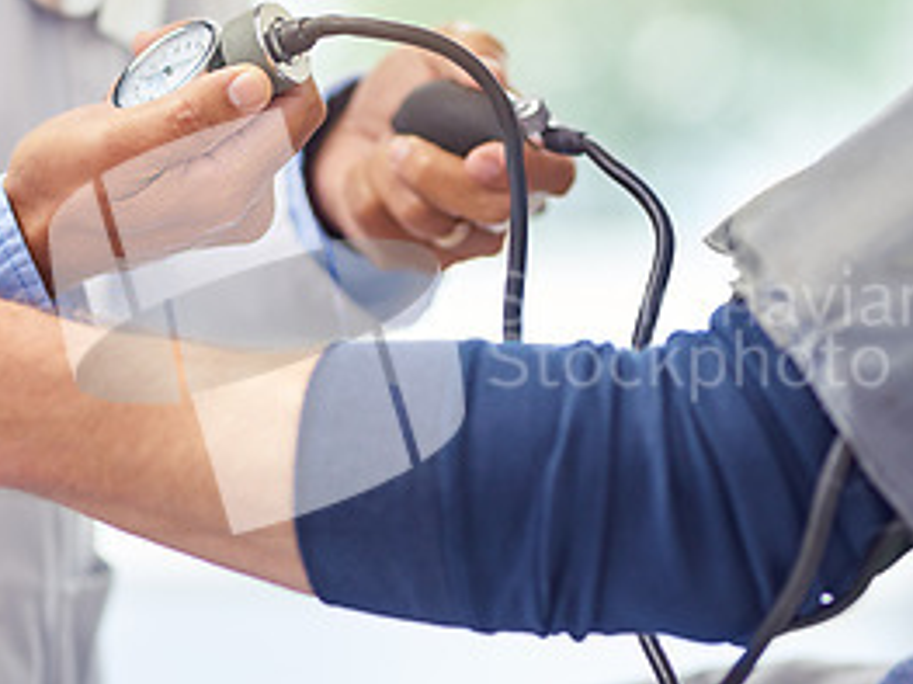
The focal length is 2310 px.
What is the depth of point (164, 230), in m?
0.917
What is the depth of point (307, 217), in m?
1.117
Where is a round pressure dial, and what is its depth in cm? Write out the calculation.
Position in the image: (168, 64)
Edge pixels: (112, 102), (216, 32)
Apparent size = √((216 - 112)² + (102 - 32)²) = 125 px
Real size ≈ 4.9 cm
Depth = focal length × real size / apparent size = 2310 × 4.9 / 125 = 90.6 cm
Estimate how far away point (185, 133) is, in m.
0.872
